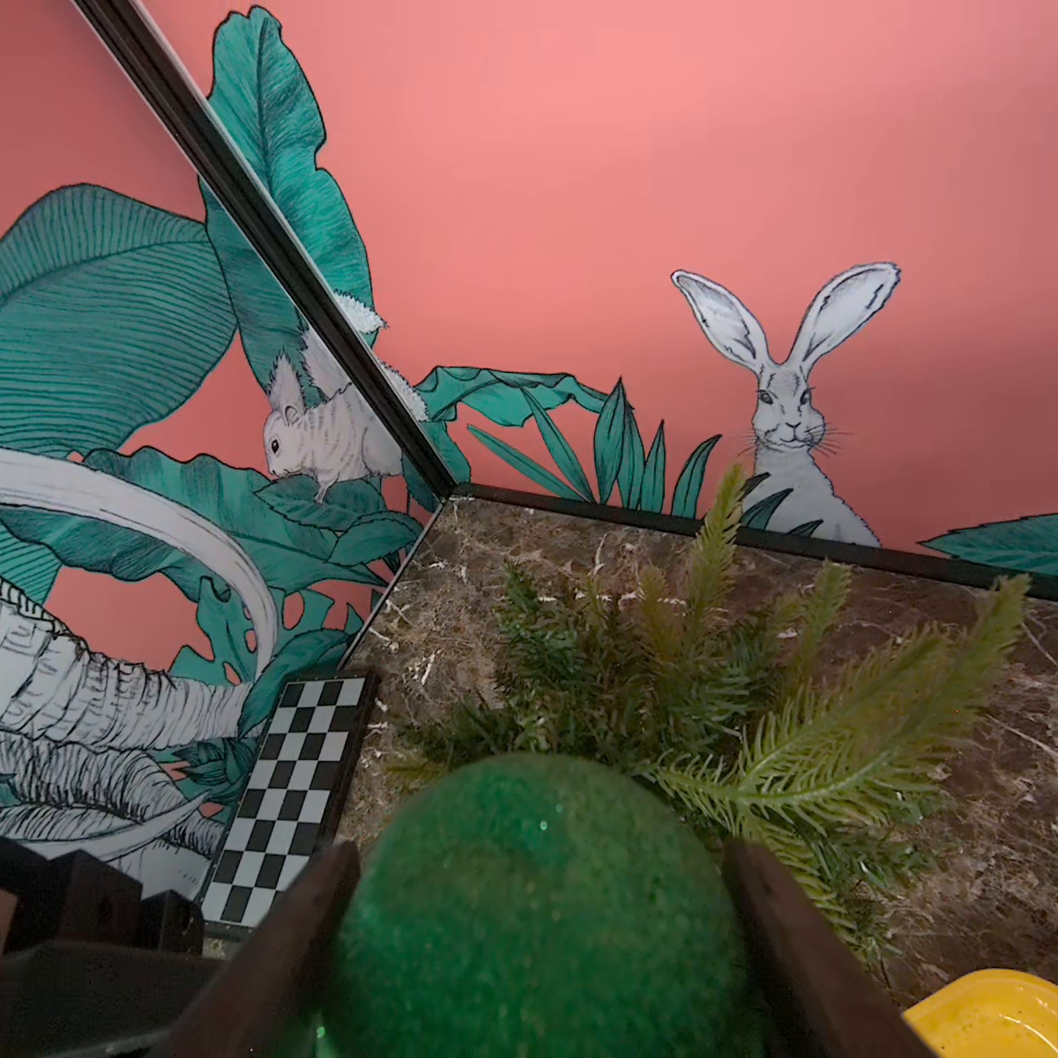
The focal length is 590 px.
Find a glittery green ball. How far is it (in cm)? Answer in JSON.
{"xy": [540, 923], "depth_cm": 6.7}
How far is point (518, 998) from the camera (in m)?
0.063
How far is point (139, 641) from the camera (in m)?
0.650
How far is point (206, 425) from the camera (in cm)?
67.2
